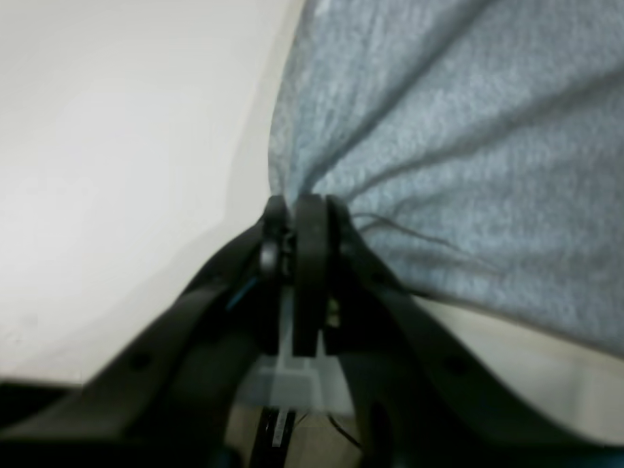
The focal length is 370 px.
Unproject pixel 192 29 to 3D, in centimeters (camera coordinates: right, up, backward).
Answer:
(-4.5, 7.6, -13.8)

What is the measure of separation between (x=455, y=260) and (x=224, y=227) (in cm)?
9.1

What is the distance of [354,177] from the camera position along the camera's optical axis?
137 mm

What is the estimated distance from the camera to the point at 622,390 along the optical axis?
18.9 cm

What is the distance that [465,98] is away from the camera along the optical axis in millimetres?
146

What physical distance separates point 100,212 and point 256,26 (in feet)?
0.30

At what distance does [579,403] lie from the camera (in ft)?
0.60

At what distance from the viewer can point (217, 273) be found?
0.288 ft

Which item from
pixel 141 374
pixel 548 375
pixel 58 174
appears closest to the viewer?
pixel 141 374

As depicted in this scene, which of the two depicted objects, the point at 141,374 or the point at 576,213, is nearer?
the point at 141,374

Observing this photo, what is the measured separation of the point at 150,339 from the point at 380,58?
0.399 feet

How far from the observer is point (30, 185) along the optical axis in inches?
4.74

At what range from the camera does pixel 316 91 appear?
0.429ft

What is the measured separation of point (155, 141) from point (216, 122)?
23 millimetres

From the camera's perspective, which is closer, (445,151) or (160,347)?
(160,347)

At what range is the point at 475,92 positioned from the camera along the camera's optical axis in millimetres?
147

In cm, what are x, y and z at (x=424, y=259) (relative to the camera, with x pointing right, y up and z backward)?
(4.4, -1.0, -14.6)
